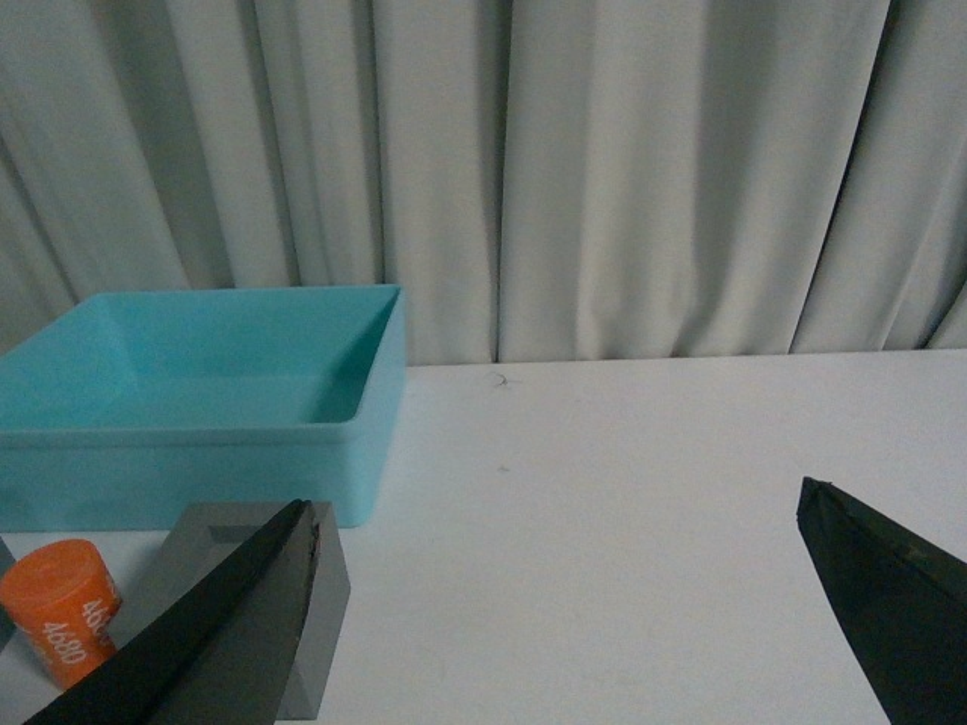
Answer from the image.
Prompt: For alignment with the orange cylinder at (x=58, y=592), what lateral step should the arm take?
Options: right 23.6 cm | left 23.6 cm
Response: left 23.6 cm

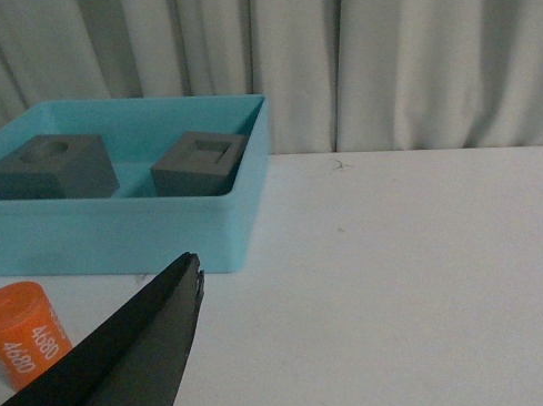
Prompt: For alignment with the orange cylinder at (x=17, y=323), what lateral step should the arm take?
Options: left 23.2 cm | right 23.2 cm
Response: left 23.2 cm

